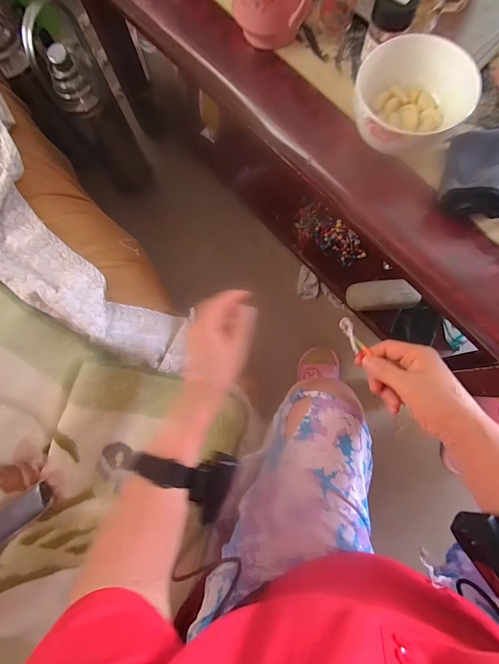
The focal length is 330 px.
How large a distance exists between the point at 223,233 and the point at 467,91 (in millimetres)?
789

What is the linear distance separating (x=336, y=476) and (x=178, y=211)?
949 mm

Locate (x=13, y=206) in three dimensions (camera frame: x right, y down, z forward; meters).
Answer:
(-0.353, -0.187, 0.489)

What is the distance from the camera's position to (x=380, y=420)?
736 millimetres

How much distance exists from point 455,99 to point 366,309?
37.9 centimetres

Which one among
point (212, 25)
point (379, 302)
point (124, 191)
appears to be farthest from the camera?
point (124, 191)

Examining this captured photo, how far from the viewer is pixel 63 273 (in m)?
0.48

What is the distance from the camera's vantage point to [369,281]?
2.473 feet

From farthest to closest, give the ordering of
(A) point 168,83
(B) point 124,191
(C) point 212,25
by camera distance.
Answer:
(B) point 124,191 → (A) point 168,83 → (C) point 212,25

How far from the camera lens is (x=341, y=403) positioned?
15.69 inches

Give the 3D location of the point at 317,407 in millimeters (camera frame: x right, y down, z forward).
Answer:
(82, 91, 392)

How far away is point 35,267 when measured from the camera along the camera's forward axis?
0.48 meters

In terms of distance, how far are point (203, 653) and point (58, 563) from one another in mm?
338

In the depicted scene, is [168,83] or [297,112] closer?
[297,112]

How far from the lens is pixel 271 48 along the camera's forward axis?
47.5 cm

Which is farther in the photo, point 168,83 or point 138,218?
point 138,218

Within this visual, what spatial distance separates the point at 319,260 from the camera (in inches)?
31.98

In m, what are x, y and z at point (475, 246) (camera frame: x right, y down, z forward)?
(0.274, -0.103, 0.406)

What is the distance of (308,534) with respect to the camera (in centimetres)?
36.1

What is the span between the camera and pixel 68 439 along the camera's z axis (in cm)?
43.3

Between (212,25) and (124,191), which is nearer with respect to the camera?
(212,25)

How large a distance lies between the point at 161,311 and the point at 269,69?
15.37 inches

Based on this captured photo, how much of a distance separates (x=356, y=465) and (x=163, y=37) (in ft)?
2.25
